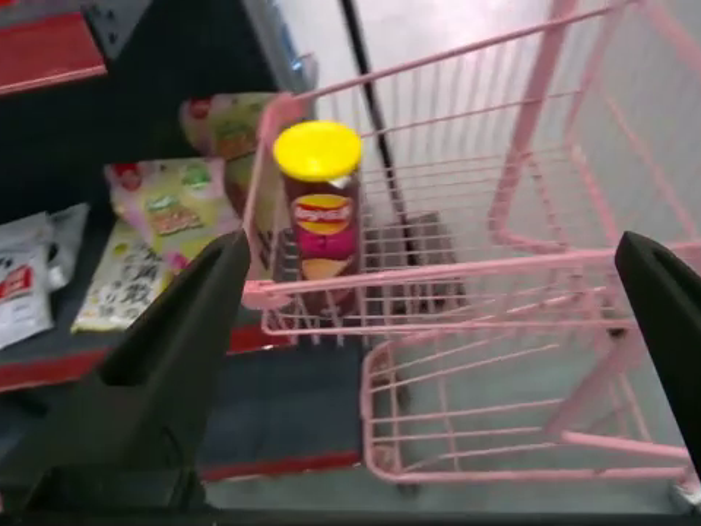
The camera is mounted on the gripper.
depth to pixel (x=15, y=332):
0.758 m.
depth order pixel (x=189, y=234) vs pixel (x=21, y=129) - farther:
Pixel (x=21, y=129).
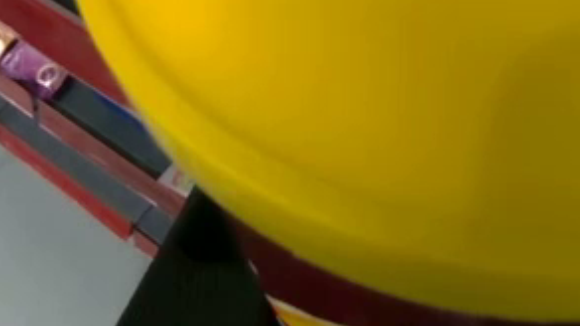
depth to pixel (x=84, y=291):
1.291 m.
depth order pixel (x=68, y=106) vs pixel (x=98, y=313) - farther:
Pixel (x=98, y=313).
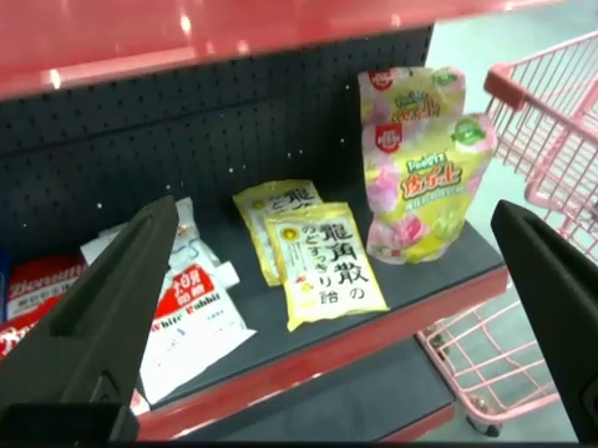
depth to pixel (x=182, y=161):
0.593 m.
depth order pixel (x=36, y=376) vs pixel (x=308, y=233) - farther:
Pixel (x=308, y=233).
